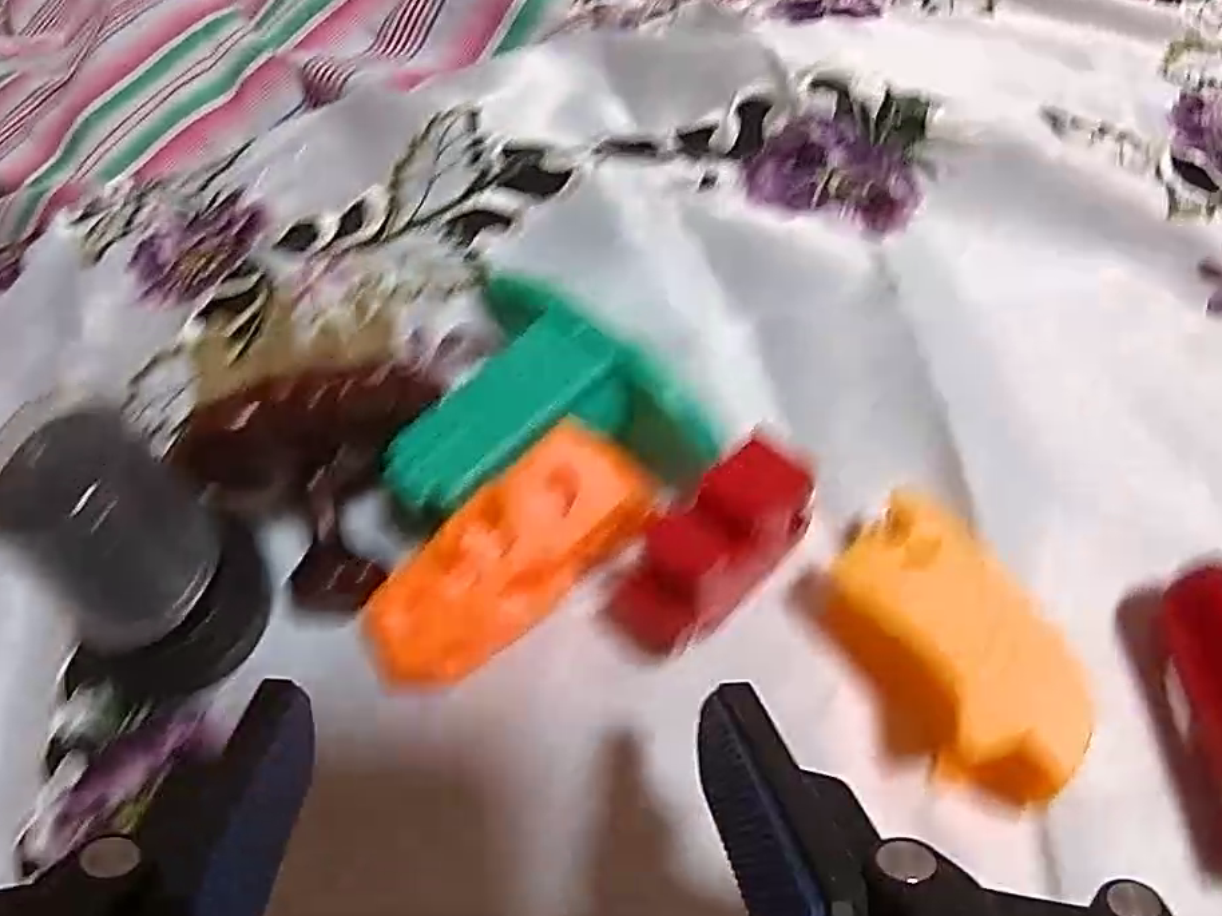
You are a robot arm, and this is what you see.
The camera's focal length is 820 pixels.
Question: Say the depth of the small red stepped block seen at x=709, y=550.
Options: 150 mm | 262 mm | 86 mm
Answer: 150 mm

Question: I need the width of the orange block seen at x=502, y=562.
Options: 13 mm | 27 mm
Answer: 27 mm

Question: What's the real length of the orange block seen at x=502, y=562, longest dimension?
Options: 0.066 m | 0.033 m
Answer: 0.066 m

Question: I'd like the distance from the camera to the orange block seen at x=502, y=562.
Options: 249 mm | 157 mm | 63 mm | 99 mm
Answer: 157 mm

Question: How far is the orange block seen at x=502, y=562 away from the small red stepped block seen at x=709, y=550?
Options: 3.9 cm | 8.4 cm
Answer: 3.9 cm

